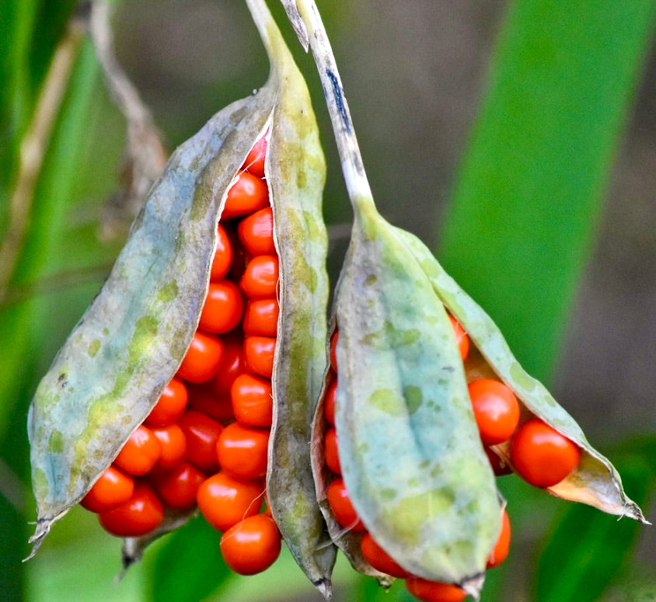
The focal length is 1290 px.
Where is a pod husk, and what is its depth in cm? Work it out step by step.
Pixel: (406, 421)
Opposite edges: (366, 216), (437, 579)
Apparent size = √((437 − 366)² + (579 − 216)²) = 370 px
Real size ≈ 4.8 cm
Depth = focal length × real size ÷ apparent size = 1290 × 4.8 ÷ 370 = 16.7 cm
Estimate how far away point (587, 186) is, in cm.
21.7
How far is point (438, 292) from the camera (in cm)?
17.6
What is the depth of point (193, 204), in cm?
18.7
